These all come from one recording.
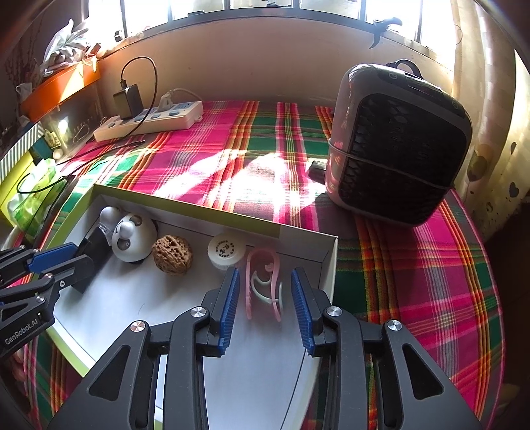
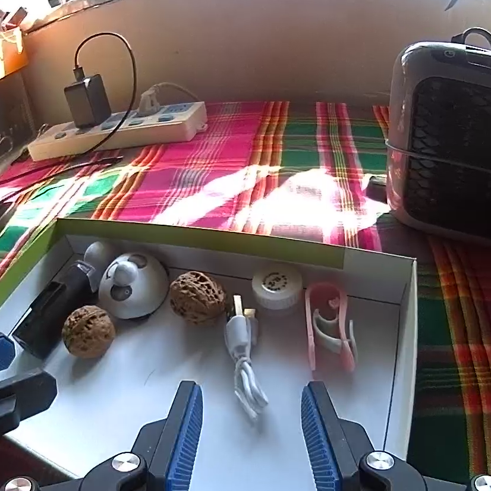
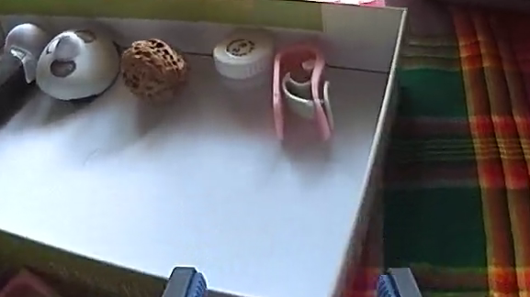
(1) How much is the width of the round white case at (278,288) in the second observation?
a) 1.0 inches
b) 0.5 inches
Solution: a) 1.0 inches
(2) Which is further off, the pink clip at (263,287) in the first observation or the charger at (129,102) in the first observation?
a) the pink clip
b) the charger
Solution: b) the charger
